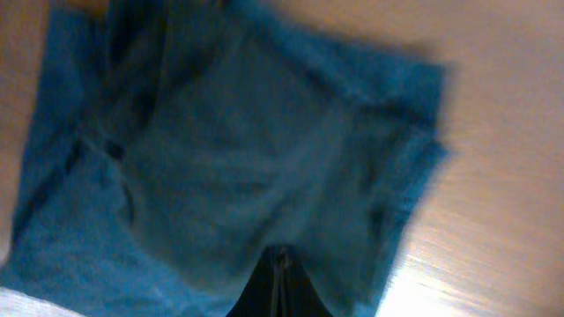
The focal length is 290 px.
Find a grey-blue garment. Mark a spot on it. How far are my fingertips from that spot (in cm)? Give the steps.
Where the fingertips would meet: at (280, 260), depth ≈ 9.5 cm
Grey-blue garment: at (253, 122), depth ≈ 22.3 cm
Forward = object depth - fingertip depth = 22.3 - 9.5 = 12.8 cm
Right of the fingertips ≈ -2.2 cm
Down from the fingertips ≈ -6.2 cm
Distance = sqrt(forward^2 + right^2 + down^2) = sqrt(12.8^2 + (-2.2)^2 + (-6.2)^2) = 14.4 cm
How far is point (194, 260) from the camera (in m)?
0.228
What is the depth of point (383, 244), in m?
0.247
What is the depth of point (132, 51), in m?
0.208
